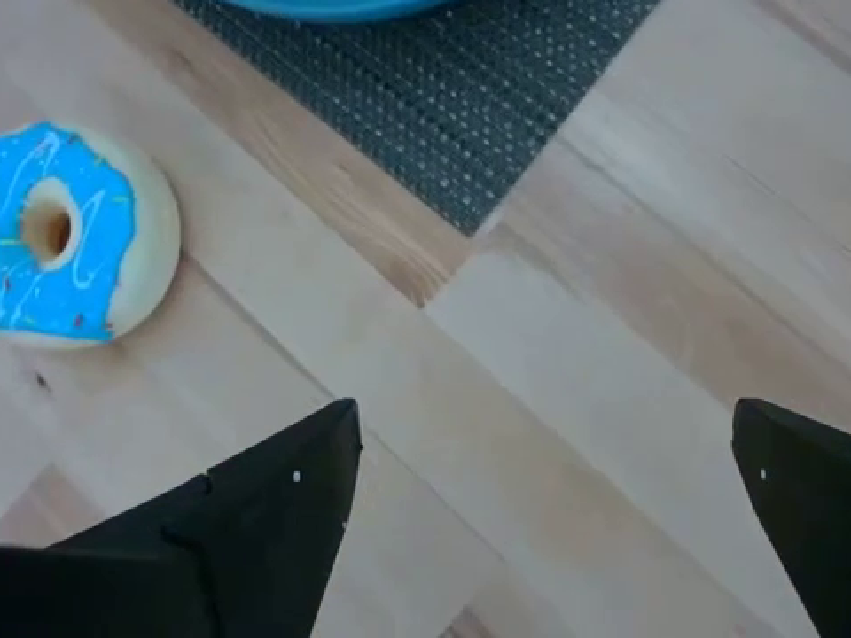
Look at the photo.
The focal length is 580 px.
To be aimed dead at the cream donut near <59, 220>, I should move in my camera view up.
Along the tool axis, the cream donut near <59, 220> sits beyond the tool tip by 4.4 inches.
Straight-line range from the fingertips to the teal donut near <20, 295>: 7.6 inches.
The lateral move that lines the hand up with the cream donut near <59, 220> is 6.6 inches left.
